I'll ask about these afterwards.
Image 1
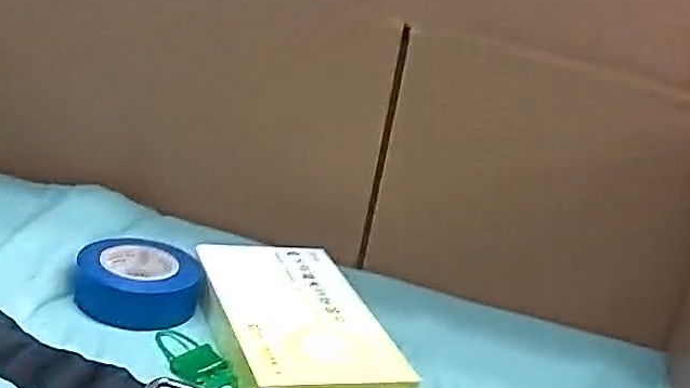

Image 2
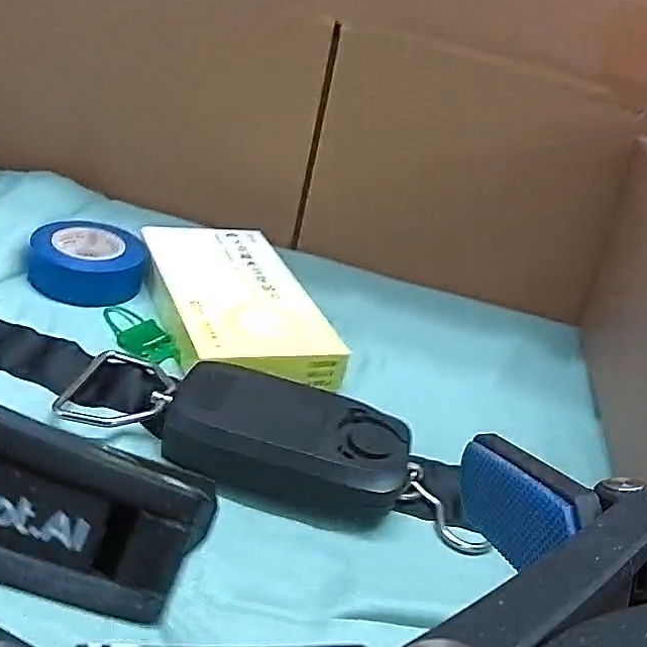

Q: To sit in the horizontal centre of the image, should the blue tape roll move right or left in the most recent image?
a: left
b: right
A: b
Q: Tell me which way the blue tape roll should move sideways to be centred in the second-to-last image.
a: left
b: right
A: b
